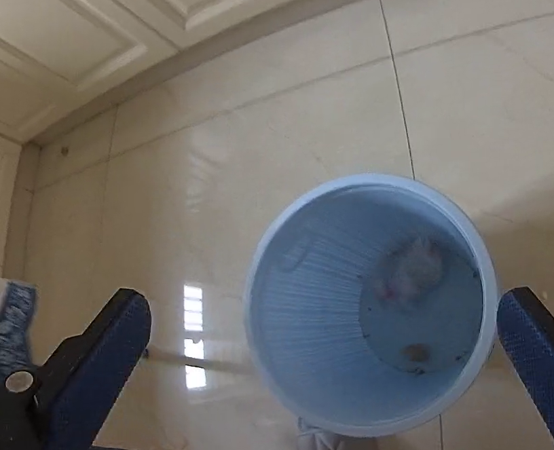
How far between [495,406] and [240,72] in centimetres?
79.0

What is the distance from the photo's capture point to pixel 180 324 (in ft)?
2.639

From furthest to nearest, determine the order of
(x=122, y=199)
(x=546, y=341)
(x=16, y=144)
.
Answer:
1. (x=16, y=144)
2. (x=122, y=199)
3. (x=546, y=341)

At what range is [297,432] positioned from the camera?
630 mm

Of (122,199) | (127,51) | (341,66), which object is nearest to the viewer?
(341,66)

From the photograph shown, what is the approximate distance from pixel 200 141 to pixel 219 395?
1.687 feet

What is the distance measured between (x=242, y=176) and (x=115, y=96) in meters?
0.509

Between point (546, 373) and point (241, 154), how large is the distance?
2.499ft

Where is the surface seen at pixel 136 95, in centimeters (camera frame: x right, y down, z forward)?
(-38.6, -33.7, 104.7)

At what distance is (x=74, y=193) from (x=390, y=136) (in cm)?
89.8

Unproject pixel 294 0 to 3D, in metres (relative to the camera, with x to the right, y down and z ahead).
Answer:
(0.027, -0.432, 0.727)

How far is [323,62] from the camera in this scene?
751 millimetres

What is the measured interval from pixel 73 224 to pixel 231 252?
22.71 inches

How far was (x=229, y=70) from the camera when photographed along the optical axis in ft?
2.871

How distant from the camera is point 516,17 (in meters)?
0.566

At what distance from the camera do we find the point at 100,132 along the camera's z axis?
1.105 meters

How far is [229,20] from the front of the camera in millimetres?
775

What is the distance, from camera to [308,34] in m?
0.783

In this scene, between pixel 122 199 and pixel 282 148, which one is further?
pixel 122 199

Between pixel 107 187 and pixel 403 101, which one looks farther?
pixel 107 187

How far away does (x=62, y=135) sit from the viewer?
124.4cm

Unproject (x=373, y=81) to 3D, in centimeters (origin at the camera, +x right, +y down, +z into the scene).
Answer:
(16.8, -25.0, 69.0)

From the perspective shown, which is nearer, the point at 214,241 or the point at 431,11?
the point at 431,11
